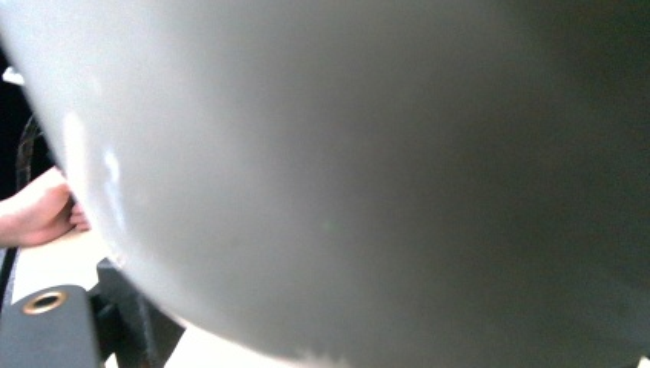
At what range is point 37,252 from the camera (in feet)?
1.20

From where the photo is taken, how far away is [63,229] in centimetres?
38.7

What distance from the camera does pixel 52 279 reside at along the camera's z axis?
336 mm

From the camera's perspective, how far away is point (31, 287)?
1.071ft

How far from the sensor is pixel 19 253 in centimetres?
36.5

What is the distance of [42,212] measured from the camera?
350 mm
